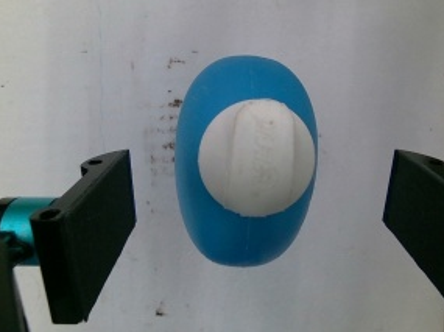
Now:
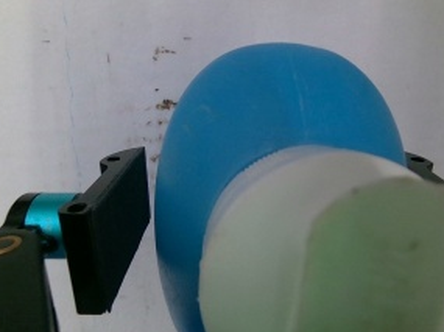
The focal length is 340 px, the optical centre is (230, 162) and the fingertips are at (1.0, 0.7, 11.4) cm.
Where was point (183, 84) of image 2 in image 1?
[187, 87]
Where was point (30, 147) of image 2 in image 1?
[68, 134]
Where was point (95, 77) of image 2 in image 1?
[121, 80]
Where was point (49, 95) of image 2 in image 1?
[84, 94]
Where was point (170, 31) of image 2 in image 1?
[182, 46]
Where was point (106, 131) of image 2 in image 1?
[128, 123]
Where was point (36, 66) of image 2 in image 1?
[76, 70]
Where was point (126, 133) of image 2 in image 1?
[144, 125]
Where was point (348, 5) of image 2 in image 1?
[323, 29]
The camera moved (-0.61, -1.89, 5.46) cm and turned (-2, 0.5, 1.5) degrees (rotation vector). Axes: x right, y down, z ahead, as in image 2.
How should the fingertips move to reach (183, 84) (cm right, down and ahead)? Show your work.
In image 1: (187, 87)
Lens distortion: small
Without the rotation = (187, 87) rotated by (2, -0.5, -1.5) degrees = (181, 76)
Shift in y = 76 - 84 = -8 px, too small to triangulate
Estimated depth ≈ 21.9 cm
Right of the camera = (x - centre x) * depth / focal length = (183 - 230) * 21.9 / 340 = -3.0 cm
Down from the camera = (y - centre y) * depth / focal length = (84 - 162) * 21.9 / 340 = -5.0 cm
From the fingertips = (right, down, depth) - fingertips = (-3.0, -5.0, 21.9) - (1.0, 0.7, 11.4) = (-4.0, -5.7, 10.5) cm
If I closed now, would that point be between the fingertips? no
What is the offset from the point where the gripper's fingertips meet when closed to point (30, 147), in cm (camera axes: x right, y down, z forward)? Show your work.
In image 1: (68, 134)
Lens distortion: small
Without the rotation = (68, 134) rotated by (2, -0.5, -1.5) degrees = (63, 126)
Shift in x = 63 - 30 = 33 px
Pixels from centre = 63 - 230 = -167 px
Depth = (focal length * move right - pixels from centre * move ahead) / shift = (340 * (-0.61) - (-167) * 5.46) / 33 = (-207.4 - (-911.82)) / 33 = 704.42 / 33 = 21.3 cm
Right of the camera ≈ -12.7 cm
Down from the camera ≈ -1.0 cm
From the fingertips = (right, down, depth) - fingertips = (-12.7, -1.0, 21.3) - (1.0, 0.7, 11.4) = (-13.7, -1.7, 9.9) cm
If I closed now, would that point be between the fingertips? no
